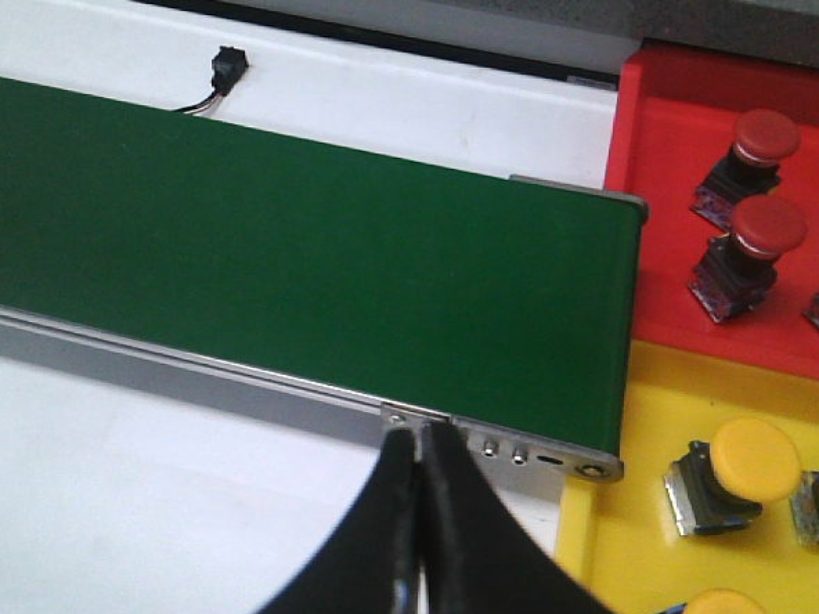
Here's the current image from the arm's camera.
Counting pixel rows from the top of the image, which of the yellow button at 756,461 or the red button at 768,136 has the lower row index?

the red button

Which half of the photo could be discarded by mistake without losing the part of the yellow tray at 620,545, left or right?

left

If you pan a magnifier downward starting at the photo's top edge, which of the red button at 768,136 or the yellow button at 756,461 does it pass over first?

the red button

